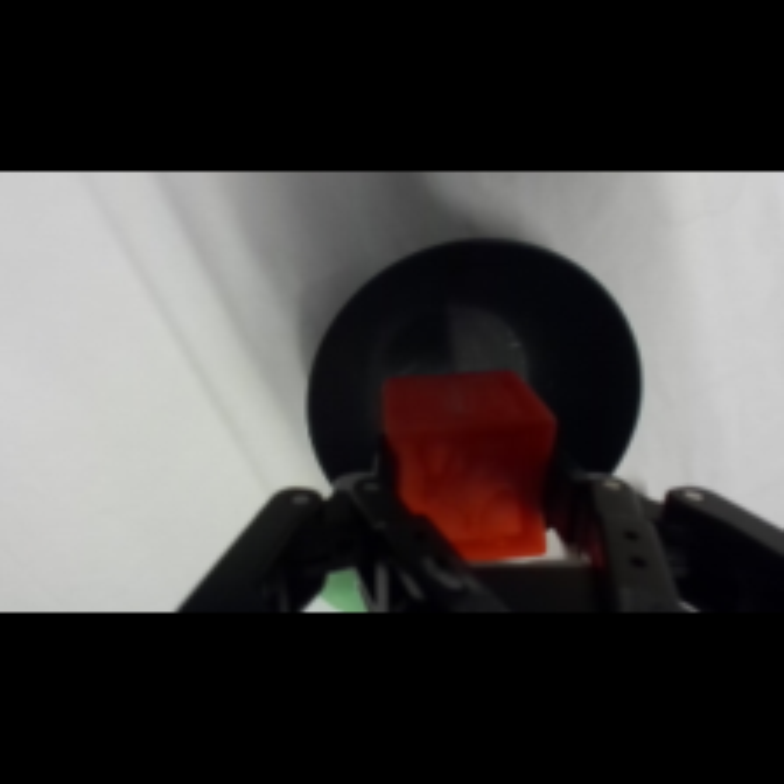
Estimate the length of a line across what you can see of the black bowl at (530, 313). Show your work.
True span ≈ 16.4 cm
Edge pixels: (315, 362), (637, 354)
Apparent span = sqrt((637 - 315)^2 + (362 - 354)^2) = 322 px
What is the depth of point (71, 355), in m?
0.27
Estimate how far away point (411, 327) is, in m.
0.27
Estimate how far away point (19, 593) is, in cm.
33.4
